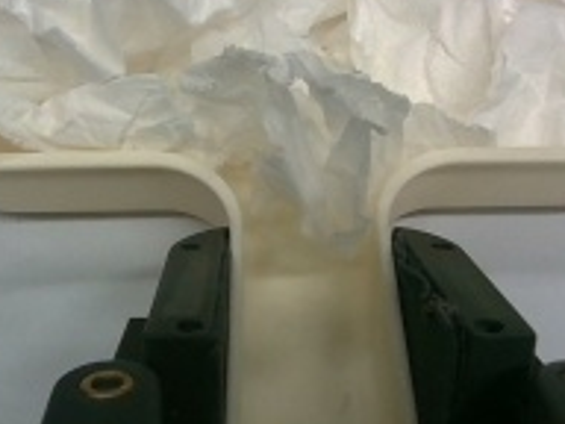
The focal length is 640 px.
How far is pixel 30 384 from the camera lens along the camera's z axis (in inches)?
4.34

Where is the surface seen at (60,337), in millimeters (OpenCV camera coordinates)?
(-40, 22, 111)

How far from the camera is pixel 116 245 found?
0.382ft

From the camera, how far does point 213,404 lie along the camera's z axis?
0.07 meters

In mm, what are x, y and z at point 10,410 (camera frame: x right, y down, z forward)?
(-48, 35, 107)

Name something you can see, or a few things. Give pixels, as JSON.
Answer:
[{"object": "paper", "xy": [245, 10]}]

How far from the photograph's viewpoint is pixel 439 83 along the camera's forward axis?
0.12 meters

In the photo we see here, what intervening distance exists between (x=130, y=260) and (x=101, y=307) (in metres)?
0.01

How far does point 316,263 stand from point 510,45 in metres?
0.06

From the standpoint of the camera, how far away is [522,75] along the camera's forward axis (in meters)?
0.12

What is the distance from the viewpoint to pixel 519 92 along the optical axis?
119mm

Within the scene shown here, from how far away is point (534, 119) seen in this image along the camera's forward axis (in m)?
0.12

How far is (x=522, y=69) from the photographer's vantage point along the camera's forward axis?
120 millimetres
